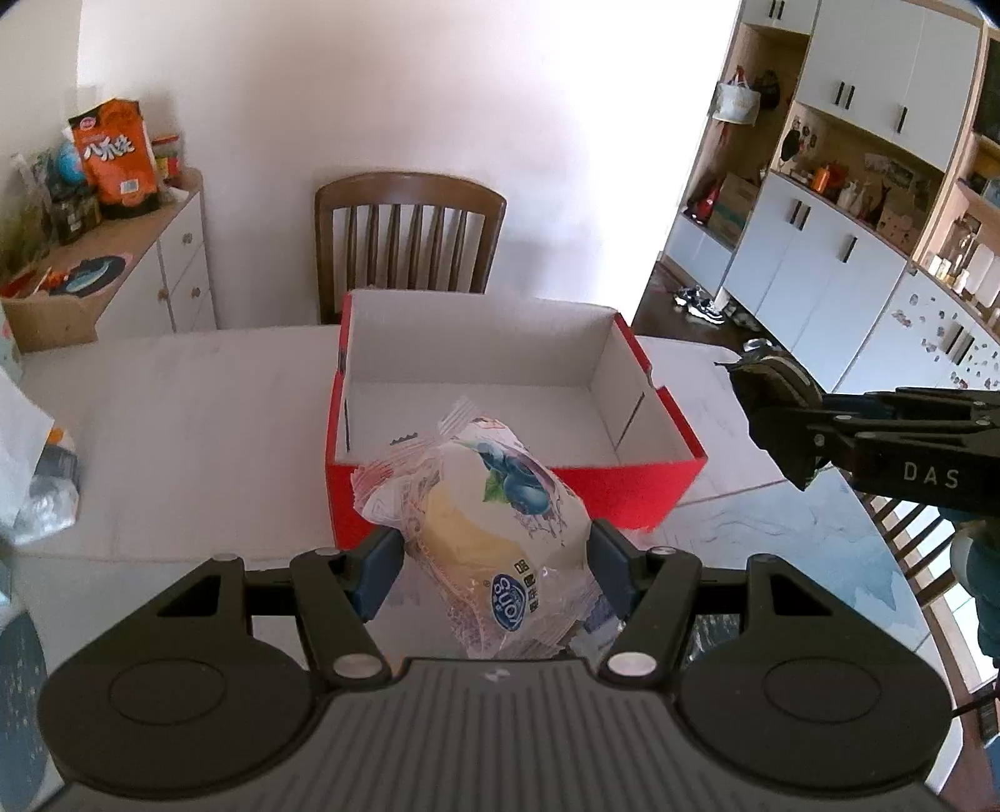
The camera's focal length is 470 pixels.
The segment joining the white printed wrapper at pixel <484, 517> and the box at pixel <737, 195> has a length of 288 cm.
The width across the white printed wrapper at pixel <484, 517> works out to 5 cm.
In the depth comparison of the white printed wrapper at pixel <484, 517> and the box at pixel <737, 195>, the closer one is the white printed wrapper.
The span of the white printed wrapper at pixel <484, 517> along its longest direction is 8 cm.
